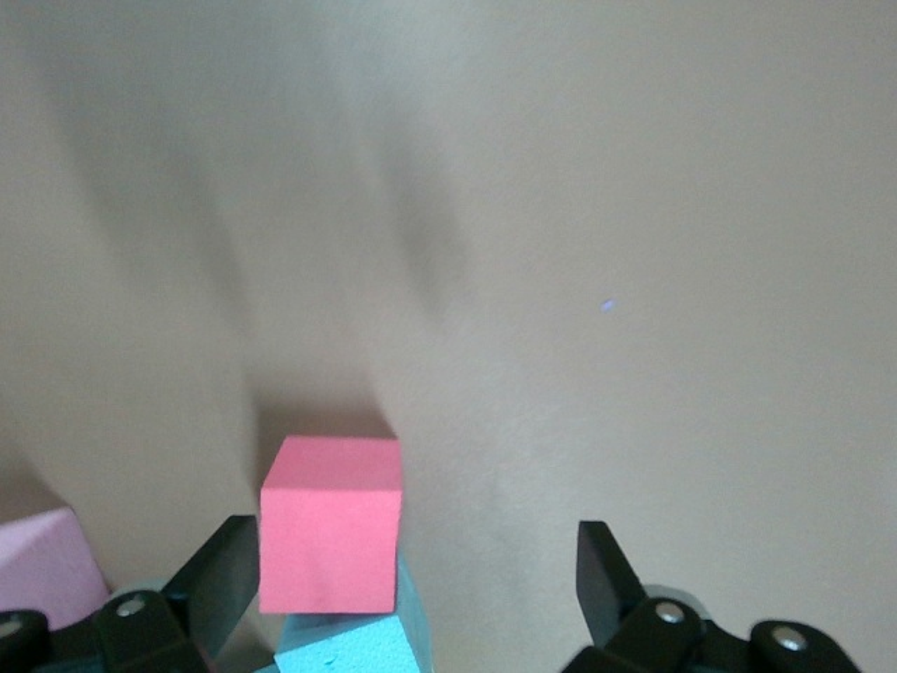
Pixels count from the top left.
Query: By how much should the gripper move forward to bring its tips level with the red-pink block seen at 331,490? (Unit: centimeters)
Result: 5.3 cm.
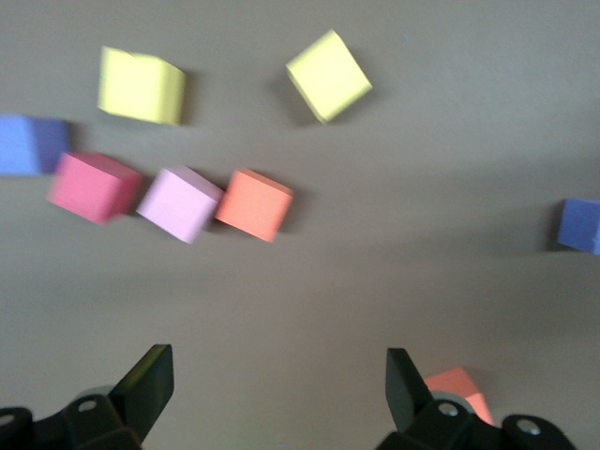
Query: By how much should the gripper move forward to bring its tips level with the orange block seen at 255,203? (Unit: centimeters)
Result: 24.5 cm.
